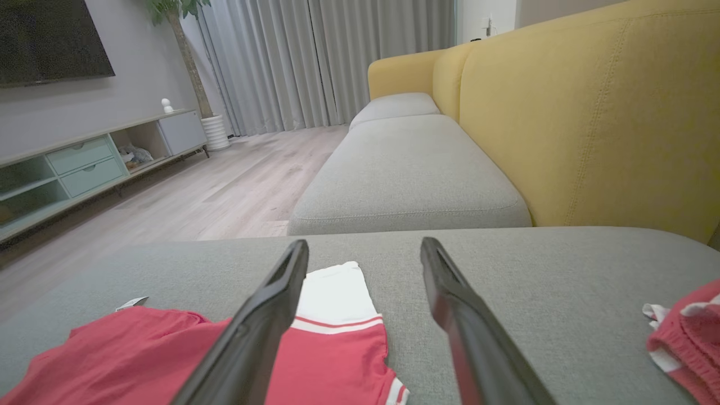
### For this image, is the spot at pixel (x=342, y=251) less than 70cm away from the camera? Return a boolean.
true

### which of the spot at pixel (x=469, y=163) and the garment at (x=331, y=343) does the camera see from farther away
spot at pixel (x=469, y=163)

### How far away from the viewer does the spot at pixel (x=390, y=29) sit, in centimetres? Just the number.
307.4

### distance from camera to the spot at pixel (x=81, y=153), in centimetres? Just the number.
171.3

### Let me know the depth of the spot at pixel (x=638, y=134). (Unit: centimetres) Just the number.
41.4

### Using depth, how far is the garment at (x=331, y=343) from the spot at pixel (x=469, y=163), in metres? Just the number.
0.650

